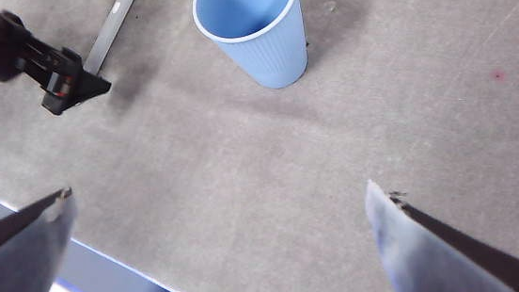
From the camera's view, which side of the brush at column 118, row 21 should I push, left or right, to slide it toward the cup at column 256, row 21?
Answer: left
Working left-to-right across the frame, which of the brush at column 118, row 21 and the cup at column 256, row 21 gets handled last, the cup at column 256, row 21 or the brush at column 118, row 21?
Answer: the cup
